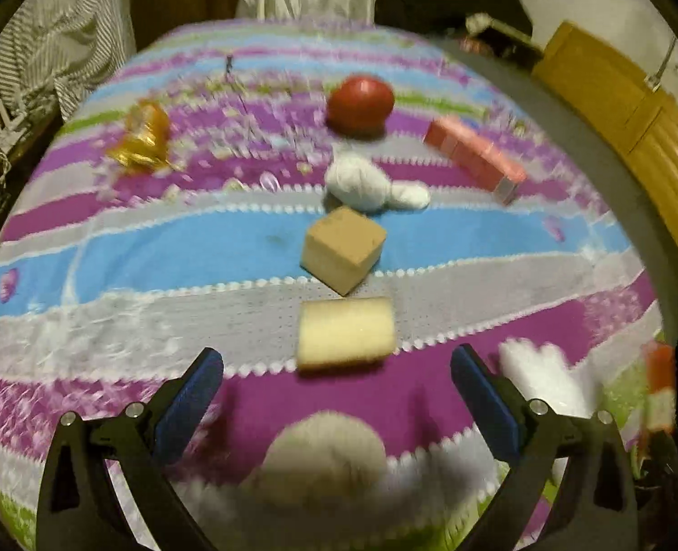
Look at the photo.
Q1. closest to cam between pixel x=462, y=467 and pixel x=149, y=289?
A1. pixel x=462, y=467

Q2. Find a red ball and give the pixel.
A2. x=360, y=104

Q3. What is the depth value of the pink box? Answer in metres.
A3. 0.271

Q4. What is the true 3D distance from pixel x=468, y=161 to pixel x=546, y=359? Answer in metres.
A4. 0.235

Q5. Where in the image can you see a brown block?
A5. x=341, y=248

